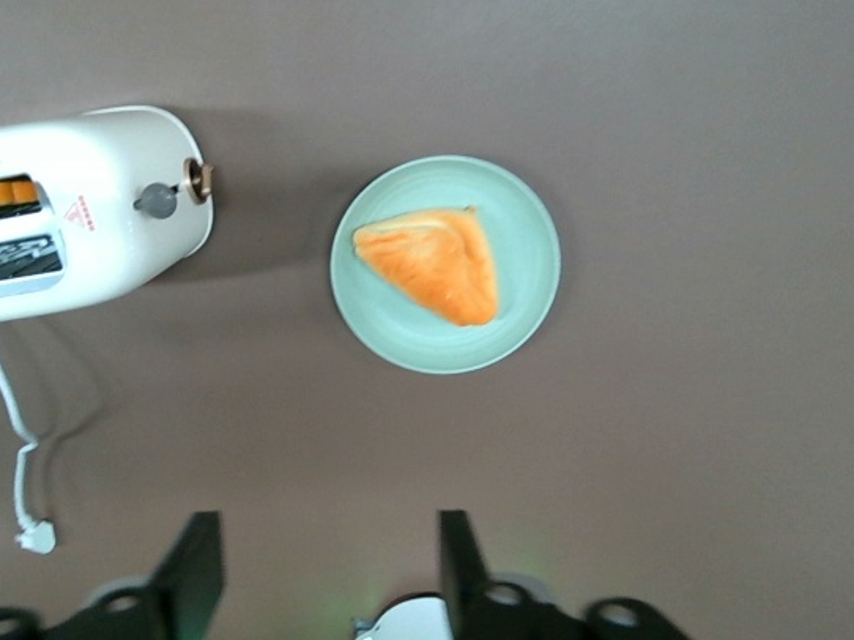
| the plate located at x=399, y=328 from gripper fingertips (cm) | 42.5 |
| gripper-frame offset to the toast slice located at x=430, y=253 (cm) | 5.7 to the right; 5.8 up; 36.8 forward |
| the toaster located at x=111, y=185 side-to-side offset from the jaws (cm) | 16.3 to the left |
| Gripper-view vertical move to the toaster | up |
| remaining stroke from the gripper tips to the toaster (cm) | 25.7 |
